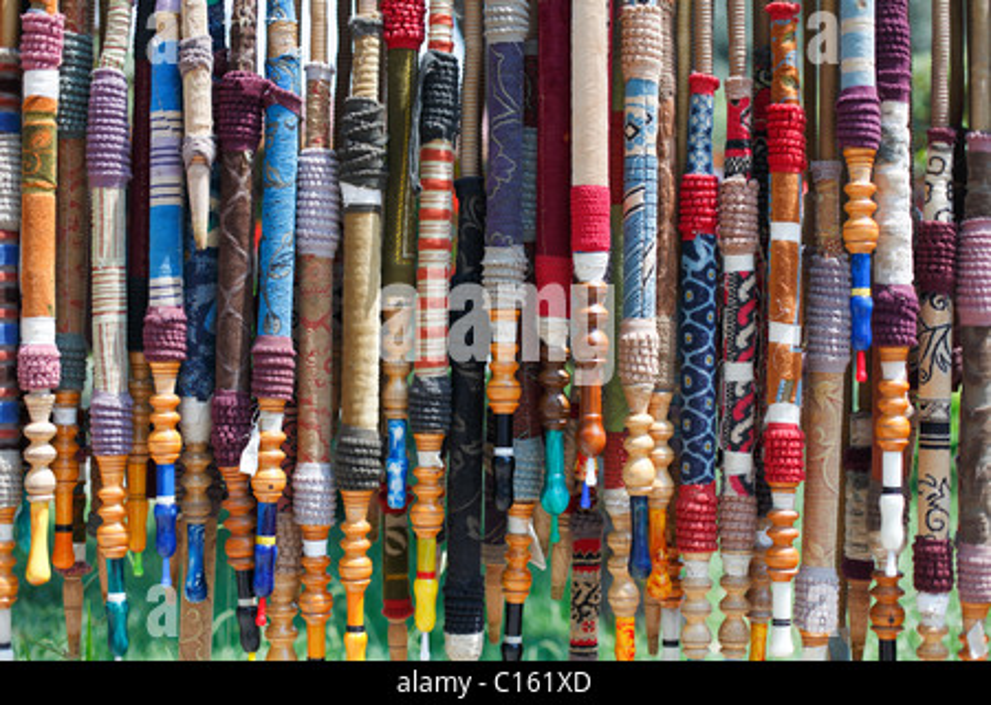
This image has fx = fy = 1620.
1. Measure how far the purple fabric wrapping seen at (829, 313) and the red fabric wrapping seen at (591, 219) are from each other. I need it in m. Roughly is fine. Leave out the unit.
0.2
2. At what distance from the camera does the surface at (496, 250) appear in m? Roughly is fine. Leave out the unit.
1.3
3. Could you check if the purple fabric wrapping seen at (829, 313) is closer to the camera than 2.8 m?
yep
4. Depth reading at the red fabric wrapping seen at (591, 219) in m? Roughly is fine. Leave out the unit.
1.3
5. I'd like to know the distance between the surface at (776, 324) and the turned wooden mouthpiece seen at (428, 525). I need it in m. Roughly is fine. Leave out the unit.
0.3
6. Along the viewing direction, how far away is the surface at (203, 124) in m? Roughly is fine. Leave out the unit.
1.3
